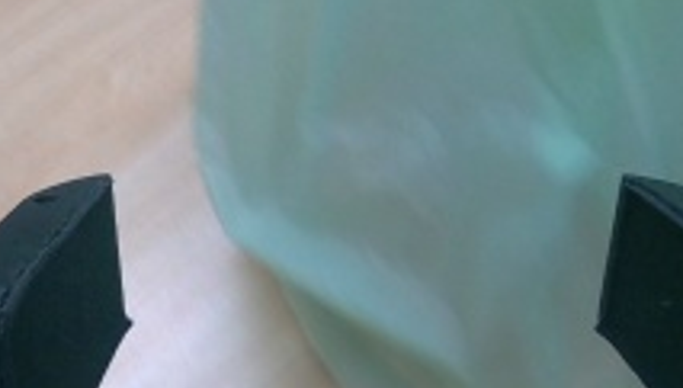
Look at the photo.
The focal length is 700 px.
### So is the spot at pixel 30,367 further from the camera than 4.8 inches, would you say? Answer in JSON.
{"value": false}

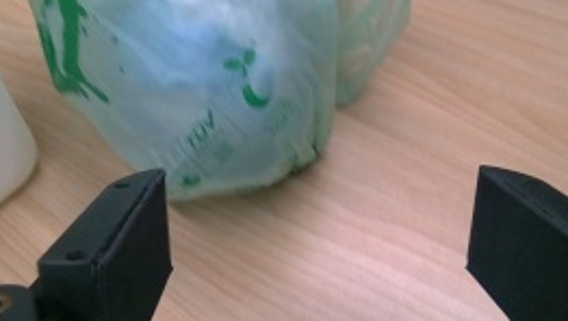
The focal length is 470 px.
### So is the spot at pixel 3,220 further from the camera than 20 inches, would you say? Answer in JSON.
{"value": false}

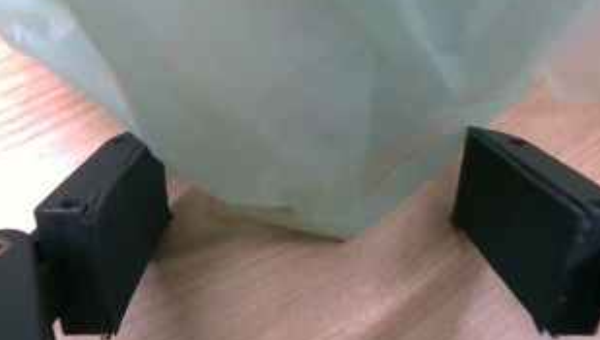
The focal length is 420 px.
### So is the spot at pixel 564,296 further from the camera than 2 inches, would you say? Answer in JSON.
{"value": true}

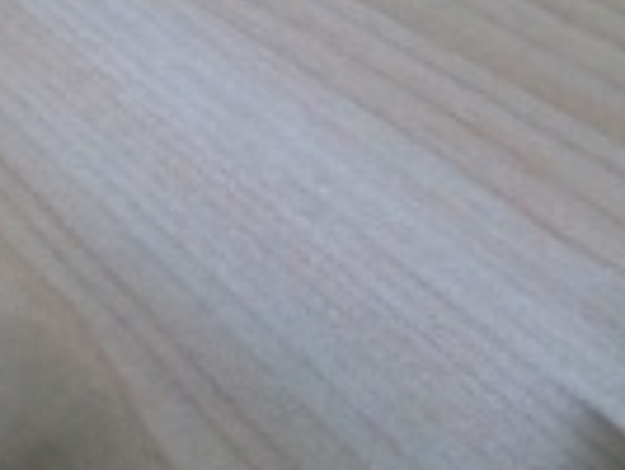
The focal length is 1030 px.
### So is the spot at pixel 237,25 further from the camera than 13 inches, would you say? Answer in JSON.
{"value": false}

